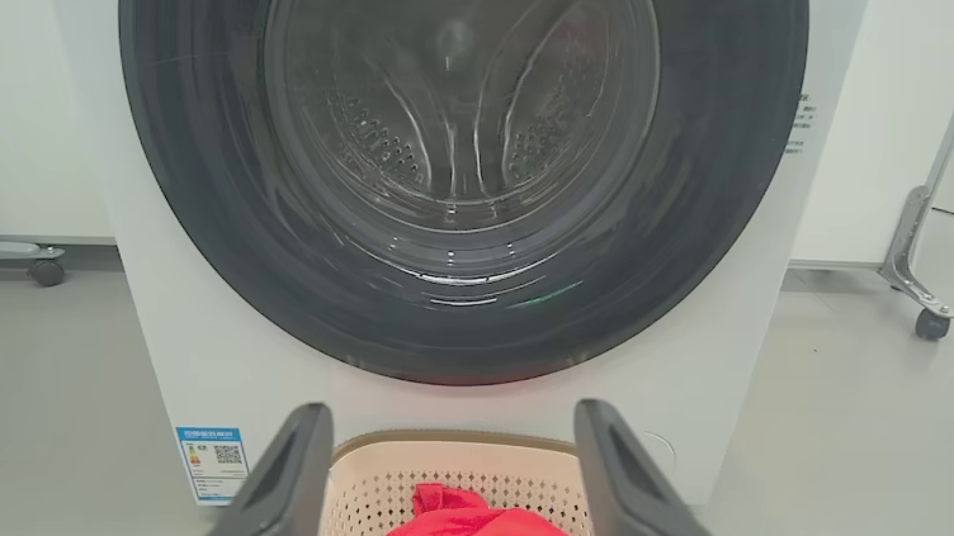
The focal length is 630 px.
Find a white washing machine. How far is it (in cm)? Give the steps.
Position in the image: (456, 105)
Opposite edges: (103, 185), (808, 185)
Span in pixels = 808 - 103 = 705 px
Physical span ≈ 54.5 cm
Distance = focal length * physical span / span in pixels = 630 * 54.5 / 705 = 48.7 cm
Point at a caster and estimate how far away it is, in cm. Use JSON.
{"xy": [929, 325], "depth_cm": 101.5}
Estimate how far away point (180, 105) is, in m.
0.44
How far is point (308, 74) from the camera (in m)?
0.46
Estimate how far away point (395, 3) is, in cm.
44.0
